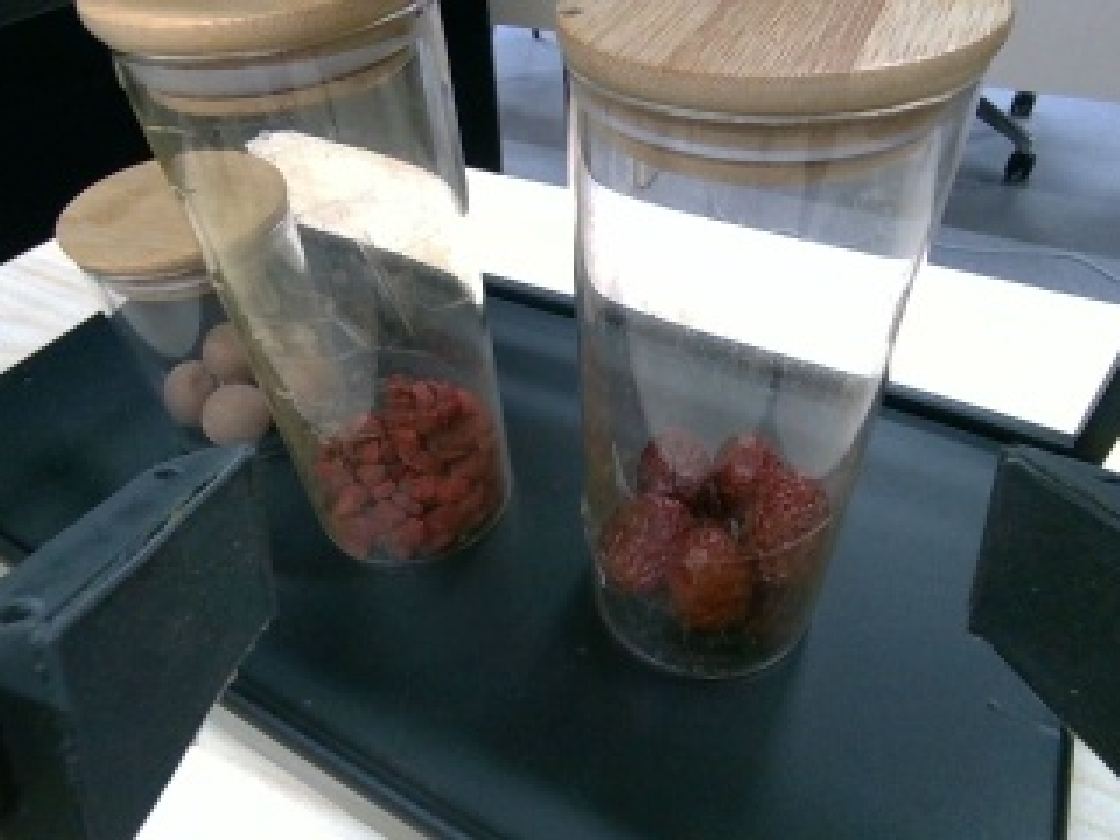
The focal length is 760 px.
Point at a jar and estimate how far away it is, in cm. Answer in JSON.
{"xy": [295, 82], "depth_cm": 13.6}
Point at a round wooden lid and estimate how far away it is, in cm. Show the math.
Location: (754, 57)
Edge pixels: (565, 57), (992, 57)
Size in the image = 992 - 565 = 427 px
Physical size ≈ 5.8 cm
Distance = focal length · physical size / size in the image = 760 · 5.8 / 427 = 10.3 cm
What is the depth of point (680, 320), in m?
0.128
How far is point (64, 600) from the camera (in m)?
0.060
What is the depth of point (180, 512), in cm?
7.5
